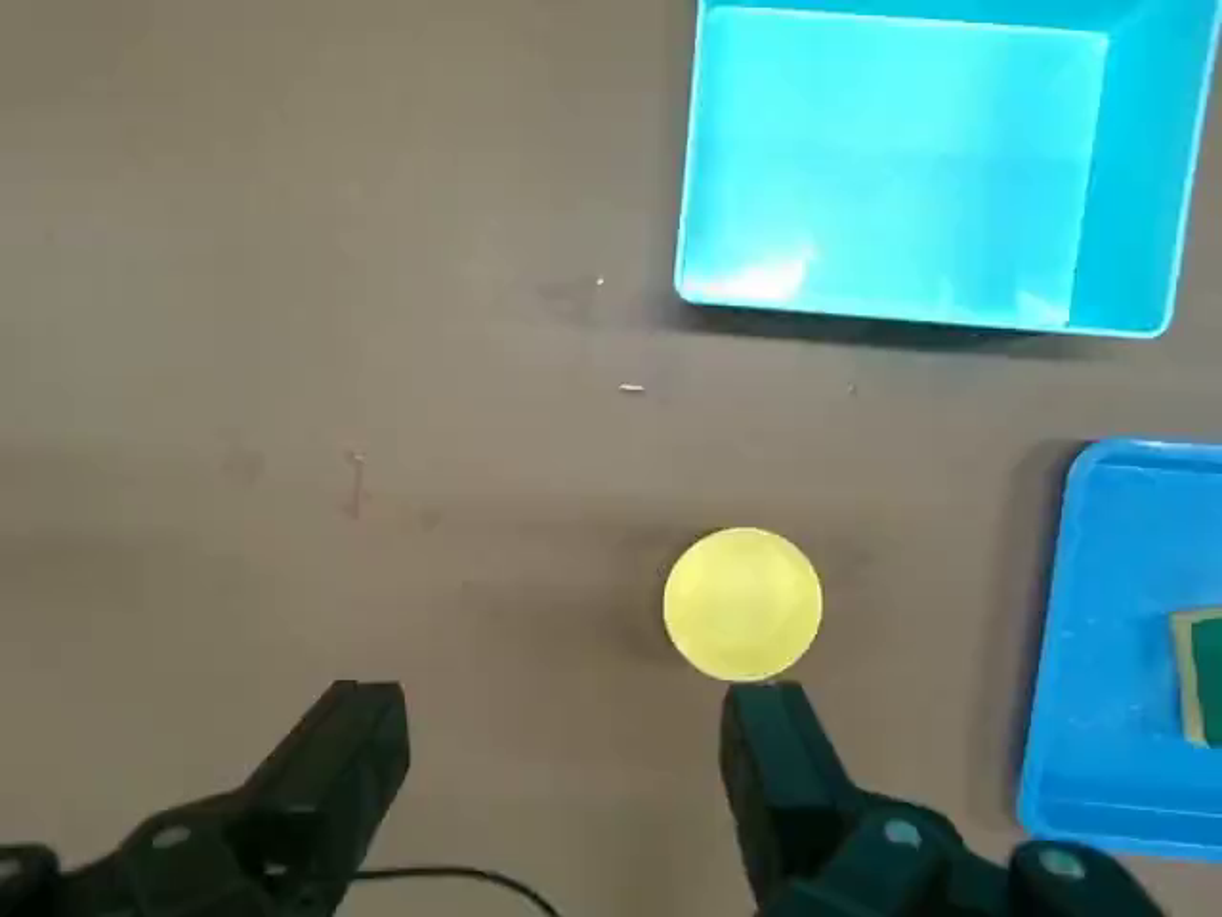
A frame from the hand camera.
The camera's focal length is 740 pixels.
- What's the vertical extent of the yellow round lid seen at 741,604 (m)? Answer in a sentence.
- I'd say 0.03 metres.
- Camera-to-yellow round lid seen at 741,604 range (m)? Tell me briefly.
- 0.58 metres or so.
